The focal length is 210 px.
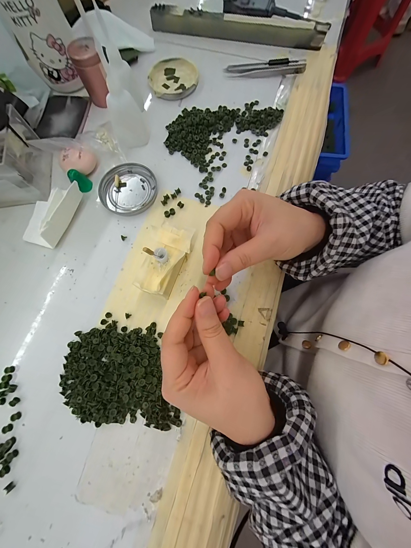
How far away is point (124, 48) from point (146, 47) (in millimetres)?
41

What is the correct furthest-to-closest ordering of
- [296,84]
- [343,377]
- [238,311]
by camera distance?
[296,84] > [238,311] > [343,377]

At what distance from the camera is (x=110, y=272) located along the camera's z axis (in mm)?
271

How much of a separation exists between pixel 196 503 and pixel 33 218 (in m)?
0.380

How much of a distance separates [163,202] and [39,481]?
1.109 ft

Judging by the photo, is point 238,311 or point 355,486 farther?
point 238,311

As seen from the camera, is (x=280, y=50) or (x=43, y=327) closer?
(x=43, y=327)

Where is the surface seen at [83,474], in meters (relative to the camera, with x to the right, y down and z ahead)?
(-0.126, 0.206, 0.217)

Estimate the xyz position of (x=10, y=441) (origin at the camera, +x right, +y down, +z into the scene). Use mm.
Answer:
(-206, 177, 222)

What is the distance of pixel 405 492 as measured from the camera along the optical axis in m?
0.131

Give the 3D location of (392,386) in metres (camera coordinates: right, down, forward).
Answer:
(0.150, 0.090, 0.169)

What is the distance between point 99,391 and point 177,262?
0.527 feet

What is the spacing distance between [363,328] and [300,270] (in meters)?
0.079

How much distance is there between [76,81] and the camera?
33.0cm

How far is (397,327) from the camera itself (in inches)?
7.05

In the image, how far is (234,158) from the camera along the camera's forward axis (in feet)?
1.012

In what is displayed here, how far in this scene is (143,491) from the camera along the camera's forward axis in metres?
0.212

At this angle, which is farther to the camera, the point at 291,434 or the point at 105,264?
the point at 105,264

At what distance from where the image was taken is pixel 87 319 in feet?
0.833

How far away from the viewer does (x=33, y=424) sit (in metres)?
0.230

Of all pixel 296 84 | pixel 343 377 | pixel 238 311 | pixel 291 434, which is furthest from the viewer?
pixel 296 84

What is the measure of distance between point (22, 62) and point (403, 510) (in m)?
0.639

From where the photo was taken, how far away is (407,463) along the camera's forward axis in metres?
0.136
